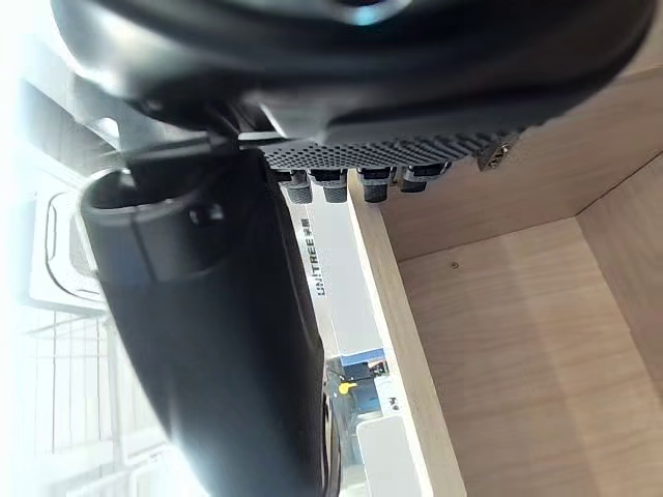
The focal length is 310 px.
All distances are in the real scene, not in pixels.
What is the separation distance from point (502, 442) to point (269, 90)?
1.513 ft

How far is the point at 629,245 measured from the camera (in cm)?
35.1

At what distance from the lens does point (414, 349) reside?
149 millimetres

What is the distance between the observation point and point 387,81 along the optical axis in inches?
1.77

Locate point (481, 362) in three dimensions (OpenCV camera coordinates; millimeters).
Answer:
(180, 139, 396)

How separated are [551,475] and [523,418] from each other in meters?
0.066

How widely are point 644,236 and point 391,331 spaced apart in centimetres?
36.2

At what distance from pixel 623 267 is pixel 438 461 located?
37.7 centimetres

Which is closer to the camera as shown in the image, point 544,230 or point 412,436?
point 412,436

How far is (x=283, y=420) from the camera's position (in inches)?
2.79

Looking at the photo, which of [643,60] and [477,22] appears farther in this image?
[643,60]

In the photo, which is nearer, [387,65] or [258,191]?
[387,65]

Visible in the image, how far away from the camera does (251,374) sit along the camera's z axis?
64mm

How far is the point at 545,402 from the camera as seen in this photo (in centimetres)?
38.1

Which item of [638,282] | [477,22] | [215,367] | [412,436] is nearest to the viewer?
[477,22]

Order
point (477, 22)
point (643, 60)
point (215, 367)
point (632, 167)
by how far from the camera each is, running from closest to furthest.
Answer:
point (477, 22), point (215, 367), point (643, 60), point (632, 167)

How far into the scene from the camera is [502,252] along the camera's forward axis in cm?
40.7

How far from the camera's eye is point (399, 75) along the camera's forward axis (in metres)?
0.044

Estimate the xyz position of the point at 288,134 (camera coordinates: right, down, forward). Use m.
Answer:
(-0.009, -0.022, 0.058)

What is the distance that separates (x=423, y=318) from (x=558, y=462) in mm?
222

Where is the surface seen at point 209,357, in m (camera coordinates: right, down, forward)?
(-0.025, 0.020, 0.060)

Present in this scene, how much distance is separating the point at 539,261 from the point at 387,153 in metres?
0.413

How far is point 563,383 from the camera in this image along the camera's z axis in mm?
383
